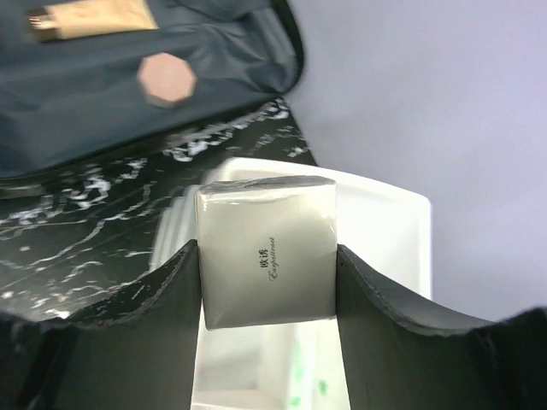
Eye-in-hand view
Prompt: Tell me how far it is between the spot at (521, 108) and the white organizer located at (385, 222).
a) 0.020 m
b) 0.042 m
c) 0.174 m
d) 0.085 m
Response: c) 0.174 m

Prompt: Say the depth of the wrapped box located at (267, 252).
a) 0.126 m
b) 0.295 m
c) 0.083 m
d) 0.193 m
Response: a) 0.126 m

Prompt: Based on this photo, what's the distance between the spot at (158, 61) and the wrapped box located at (267, 252)?
a) 1.439 m
b) 0.384 m
c) 0.743 m
Response: b) 0.384 m

Prompt: Can you tell me which is farther away, the spot at (485, 66) or the spot at (81, 395)?
a) the spot at (485, 66)
b) the spot at (81, 395)
Response: a) the spot at (485, 66)

Prompt: is the spot at (521, 108) nearer to camera compared to the spot at (158, 61)
a) No
b) Yes
Response: b) Yes

